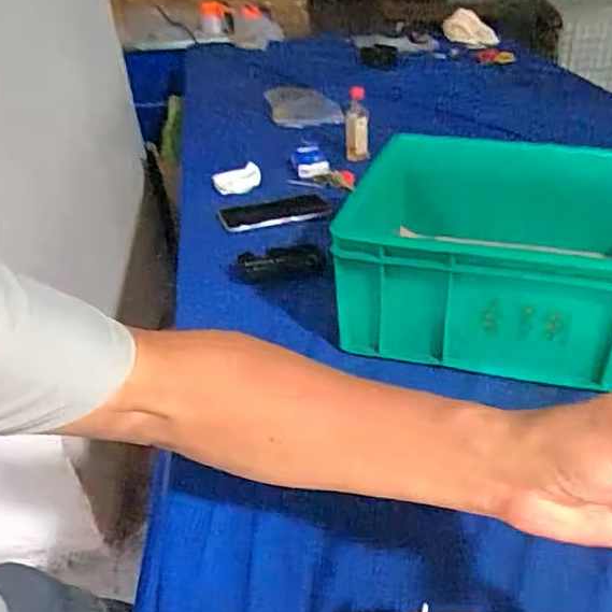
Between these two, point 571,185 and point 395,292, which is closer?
point 395,292

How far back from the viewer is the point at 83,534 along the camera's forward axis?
3.907 feet

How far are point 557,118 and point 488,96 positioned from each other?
0.188 m

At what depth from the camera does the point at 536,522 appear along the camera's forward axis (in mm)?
285

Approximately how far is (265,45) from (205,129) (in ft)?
1.513

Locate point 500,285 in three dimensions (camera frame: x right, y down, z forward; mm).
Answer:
(182, -18, 552)

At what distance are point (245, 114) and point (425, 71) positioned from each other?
489 mm

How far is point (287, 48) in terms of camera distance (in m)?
1.678

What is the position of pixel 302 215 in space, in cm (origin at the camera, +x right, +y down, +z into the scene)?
(0.0, -12.8, 90.6)

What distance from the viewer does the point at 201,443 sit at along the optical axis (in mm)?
386

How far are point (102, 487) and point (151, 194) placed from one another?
2.436 feet

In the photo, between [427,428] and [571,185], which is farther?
[571,185]

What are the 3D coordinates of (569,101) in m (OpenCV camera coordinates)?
(0.676, -0.516, 1.539)

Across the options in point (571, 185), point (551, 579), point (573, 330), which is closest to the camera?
point (551, 579)

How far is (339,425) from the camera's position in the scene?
1.093ft

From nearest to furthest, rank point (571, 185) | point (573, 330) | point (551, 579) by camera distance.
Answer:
point (551, 579) → point (573, 330) → point (571, 185)

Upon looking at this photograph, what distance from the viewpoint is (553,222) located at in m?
0.762

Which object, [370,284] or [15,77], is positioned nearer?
[370,284]

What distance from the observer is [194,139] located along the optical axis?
143.9cm

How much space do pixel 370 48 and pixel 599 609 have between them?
164.4cm

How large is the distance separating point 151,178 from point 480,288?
52.12 inches

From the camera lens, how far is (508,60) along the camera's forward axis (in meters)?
1.674

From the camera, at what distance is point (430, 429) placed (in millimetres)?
312
